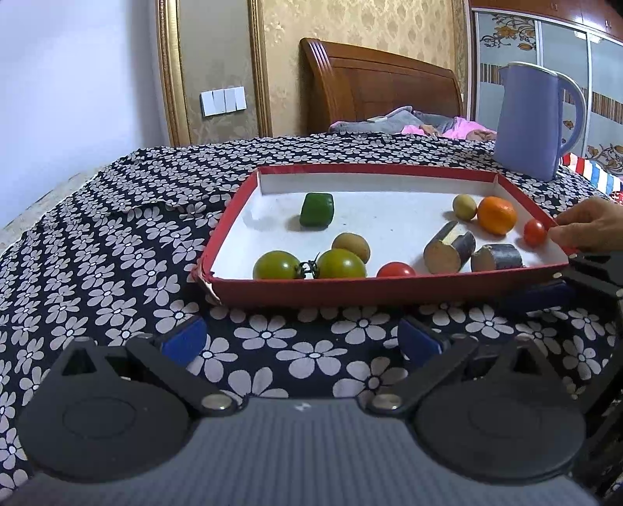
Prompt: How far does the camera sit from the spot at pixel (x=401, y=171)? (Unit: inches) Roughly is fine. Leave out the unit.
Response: 13

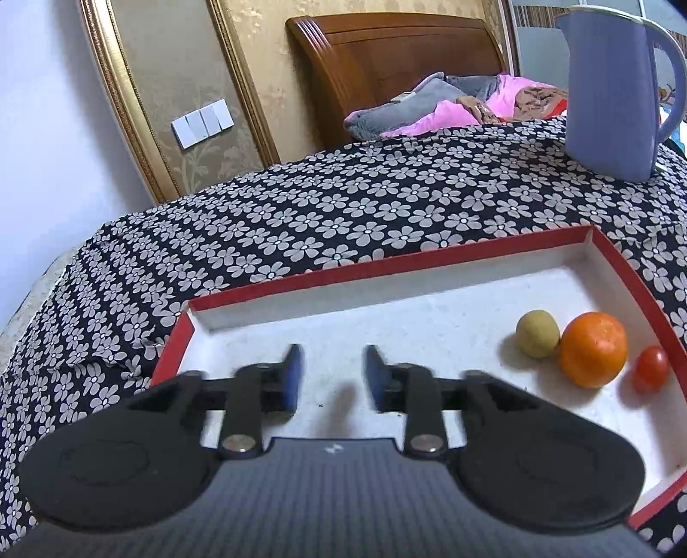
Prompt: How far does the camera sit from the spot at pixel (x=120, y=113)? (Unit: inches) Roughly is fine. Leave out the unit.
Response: 24

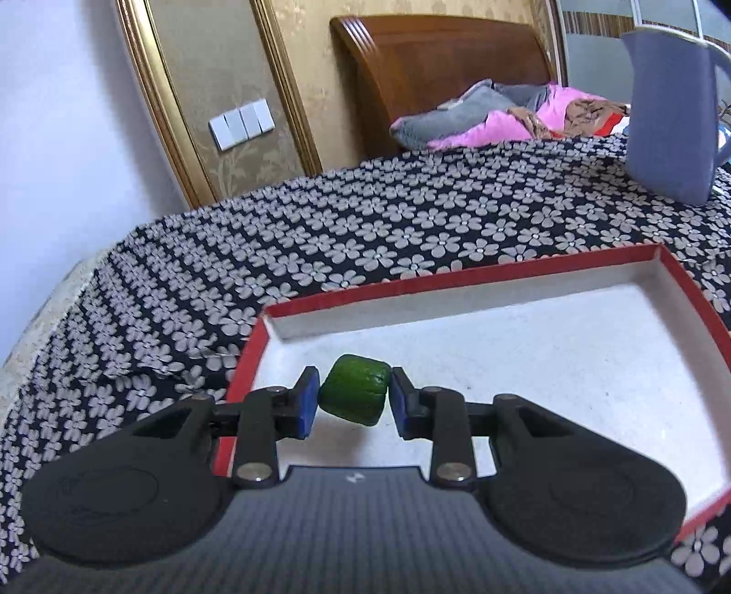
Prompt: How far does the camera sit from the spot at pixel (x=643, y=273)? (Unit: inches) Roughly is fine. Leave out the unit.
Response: 8

